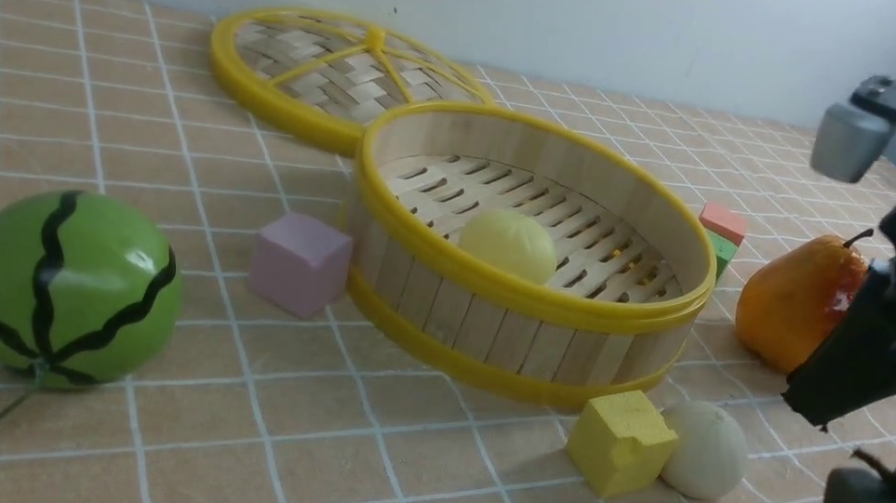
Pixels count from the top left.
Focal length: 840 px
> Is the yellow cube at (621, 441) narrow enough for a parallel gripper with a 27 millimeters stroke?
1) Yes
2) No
2
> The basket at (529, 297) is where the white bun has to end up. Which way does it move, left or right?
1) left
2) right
1
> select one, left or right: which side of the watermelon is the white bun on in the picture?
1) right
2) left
1
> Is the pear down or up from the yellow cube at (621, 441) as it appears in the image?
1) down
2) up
2
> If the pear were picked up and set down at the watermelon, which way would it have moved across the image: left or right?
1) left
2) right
1
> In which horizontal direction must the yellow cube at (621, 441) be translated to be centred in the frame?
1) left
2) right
1
